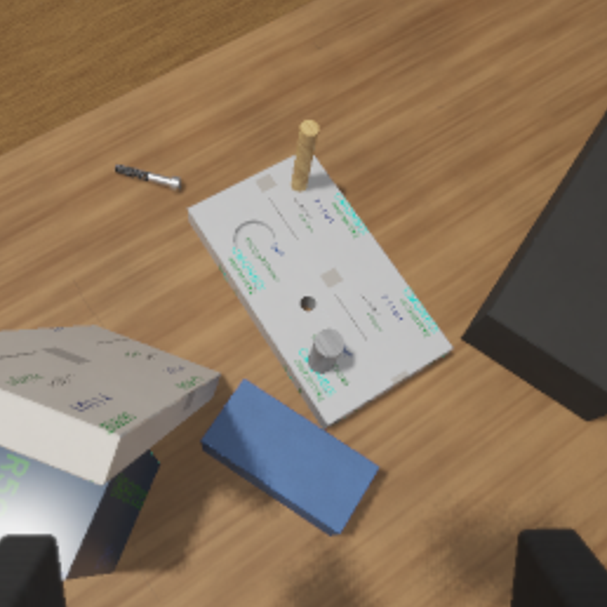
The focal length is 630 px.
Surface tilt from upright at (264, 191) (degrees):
90°
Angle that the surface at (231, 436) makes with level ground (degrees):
0°
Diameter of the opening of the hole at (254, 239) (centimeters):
2 cm
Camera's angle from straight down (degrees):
23°
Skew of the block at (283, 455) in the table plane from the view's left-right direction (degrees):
32°
